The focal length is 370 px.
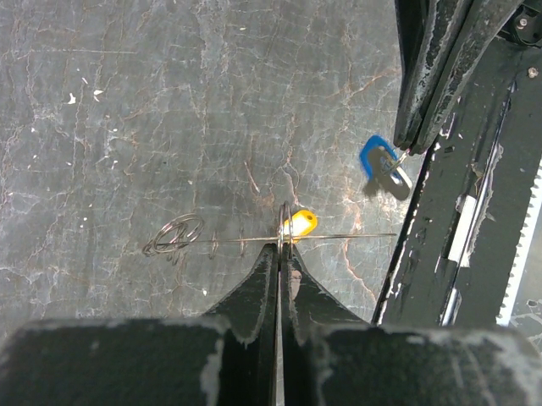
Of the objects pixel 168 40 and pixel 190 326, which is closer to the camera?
pixel 190 326

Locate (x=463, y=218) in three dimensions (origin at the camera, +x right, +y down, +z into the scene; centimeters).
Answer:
(19.7, 1.6, 36.5)

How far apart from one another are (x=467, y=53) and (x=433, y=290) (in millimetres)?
301

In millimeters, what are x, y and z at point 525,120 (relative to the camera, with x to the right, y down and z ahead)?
(273, -89, 380)

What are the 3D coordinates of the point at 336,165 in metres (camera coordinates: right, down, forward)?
(0.066, -0.038, 0.366)

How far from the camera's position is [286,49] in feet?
1.240

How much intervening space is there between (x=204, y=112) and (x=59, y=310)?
228 millimetres

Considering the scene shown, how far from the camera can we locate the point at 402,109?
0.124m

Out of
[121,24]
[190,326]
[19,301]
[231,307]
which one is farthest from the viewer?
[121,24]

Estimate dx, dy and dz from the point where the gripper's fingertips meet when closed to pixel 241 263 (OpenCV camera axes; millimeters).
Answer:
(-31, 39, 202)

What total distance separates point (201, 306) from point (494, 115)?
36.0 centimetres

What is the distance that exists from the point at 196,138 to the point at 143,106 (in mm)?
61

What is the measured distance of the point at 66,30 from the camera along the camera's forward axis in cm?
36.9

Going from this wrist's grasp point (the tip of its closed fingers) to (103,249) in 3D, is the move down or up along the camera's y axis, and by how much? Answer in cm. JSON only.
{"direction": "down", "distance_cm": 2.5}

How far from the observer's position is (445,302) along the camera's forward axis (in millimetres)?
354

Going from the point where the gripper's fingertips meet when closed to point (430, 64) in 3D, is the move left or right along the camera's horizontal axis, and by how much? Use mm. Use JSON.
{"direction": "right", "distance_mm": 45}

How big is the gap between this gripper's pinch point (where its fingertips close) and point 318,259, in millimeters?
213

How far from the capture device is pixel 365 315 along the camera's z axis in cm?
35.1

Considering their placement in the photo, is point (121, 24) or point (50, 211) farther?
point (121, 24)

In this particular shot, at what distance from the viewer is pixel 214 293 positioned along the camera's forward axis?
0.346 meters

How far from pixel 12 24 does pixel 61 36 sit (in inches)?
1.90

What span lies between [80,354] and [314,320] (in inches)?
2.04

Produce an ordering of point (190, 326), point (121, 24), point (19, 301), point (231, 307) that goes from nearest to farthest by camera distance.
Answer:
point (190, 326)
point (231, 307)
point (19, 301)
point (121, 24)

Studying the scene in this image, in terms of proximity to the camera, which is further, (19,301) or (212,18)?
(212,18)

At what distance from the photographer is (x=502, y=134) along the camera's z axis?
1.237 ft

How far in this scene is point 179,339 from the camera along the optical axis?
0.108 ft

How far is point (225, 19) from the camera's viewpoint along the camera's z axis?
1.242 feet
